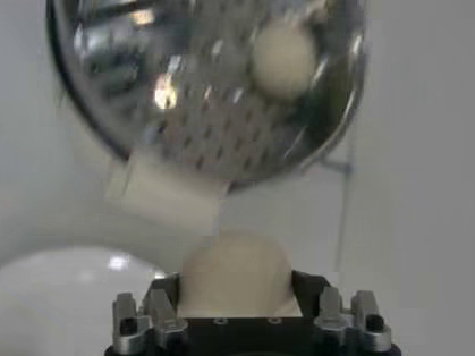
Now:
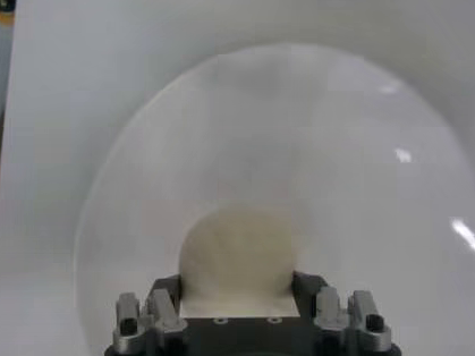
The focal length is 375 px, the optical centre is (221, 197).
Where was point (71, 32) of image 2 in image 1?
out of view
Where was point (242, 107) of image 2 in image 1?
[45, 281]
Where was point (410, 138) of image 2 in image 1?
hidden
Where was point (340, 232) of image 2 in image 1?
out of view
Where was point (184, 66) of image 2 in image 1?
[10, 250]
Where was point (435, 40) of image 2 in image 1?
[189, 233]
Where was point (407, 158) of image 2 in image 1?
hidden
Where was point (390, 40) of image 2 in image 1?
[158, 233]
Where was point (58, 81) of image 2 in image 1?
out of view
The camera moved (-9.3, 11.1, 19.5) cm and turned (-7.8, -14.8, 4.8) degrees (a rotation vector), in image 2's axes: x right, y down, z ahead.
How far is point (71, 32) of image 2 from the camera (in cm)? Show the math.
In image 1: out of view, so can't triangulate
Depth by eye ≈ 26.2 cm
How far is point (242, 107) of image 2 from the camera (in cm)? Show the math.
In image 1: (45, 281)
Lens distortion: small
Without the rotation = (45, 281) rotated by (7.8, 14.8, -4.8) degrees = (160, 233)
Parallax in y = 233 - 107 = 126 px
Pixels from centre = 233 - 197 = 36 px
Depth = (focal length · move down - pixels from centre · move ahead) / parallax = (375 · 11.1 - 36 · 19.5) / 126 = (4162.5 - 702) / 126 = 3460.5 / 126 = 27.5 cm
